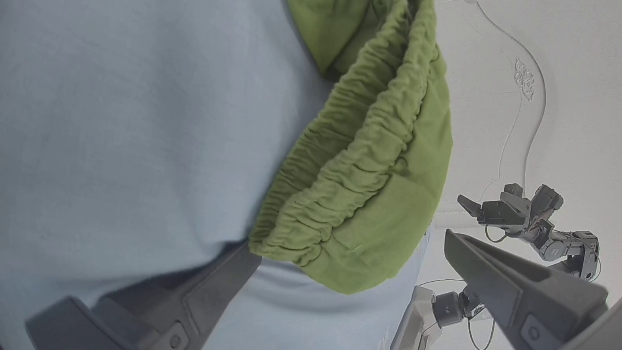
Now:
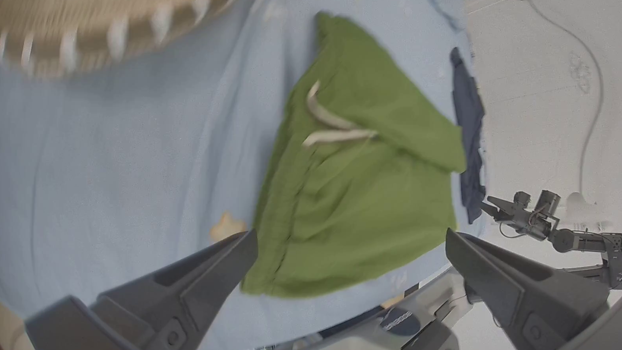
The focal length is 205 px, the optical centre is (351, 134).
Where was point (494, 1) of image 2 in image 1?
[444, 0]
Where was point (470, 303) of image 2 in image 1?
[440, 328]
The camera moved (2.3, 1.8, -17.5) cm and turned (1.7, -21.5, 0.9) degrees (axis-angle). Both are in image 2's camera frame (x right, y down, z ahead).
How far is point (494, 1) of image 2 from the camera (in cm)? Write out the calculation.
Match in image 1: (444, 0)
Lens distortion: too large to triangulate
Depth ≈ 100.6 cm
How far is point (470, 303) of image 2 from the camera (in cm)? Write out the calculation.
Match in image 1: (440, 328)
Lens distortion: too large to triangulate
Depth ≈ 40.7 cm
